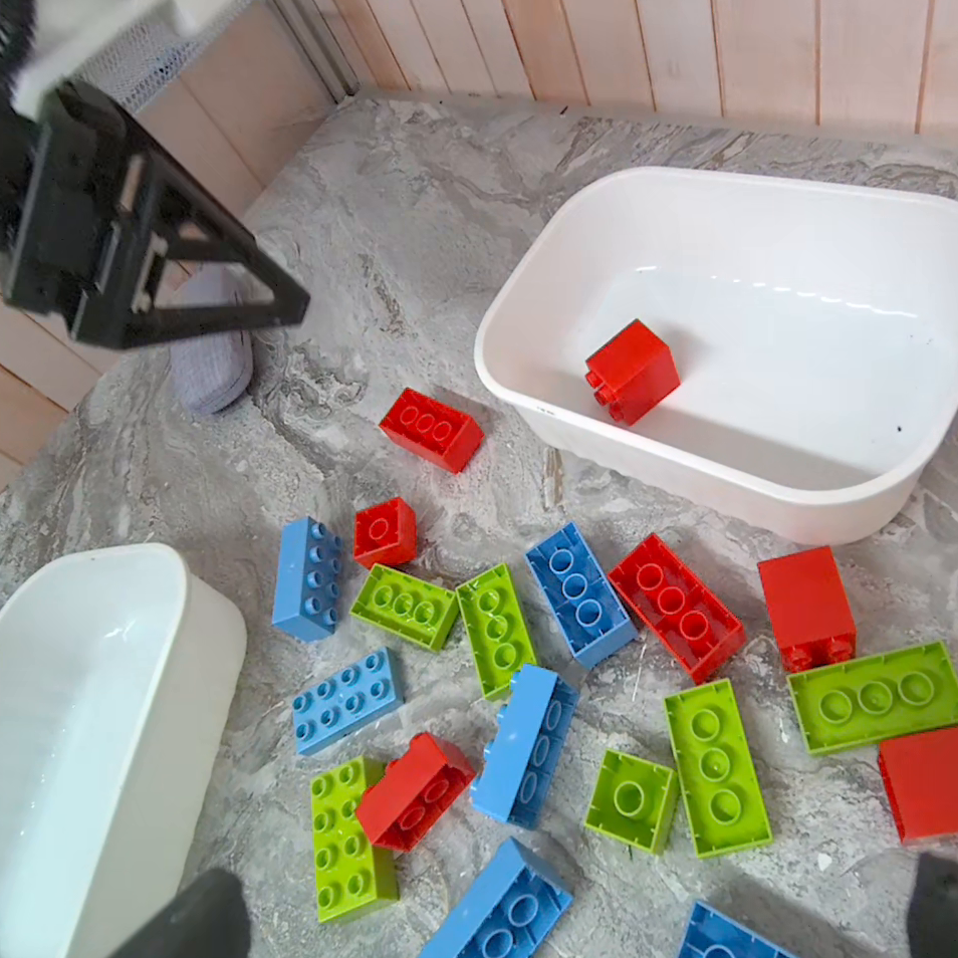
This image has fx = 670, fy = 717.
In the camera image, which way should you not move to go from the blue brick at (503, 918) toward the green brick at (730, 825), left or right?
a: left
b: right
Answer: a: left
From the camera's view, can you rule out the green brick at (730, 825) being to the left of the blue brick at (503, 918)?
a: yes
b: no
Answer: a: yes
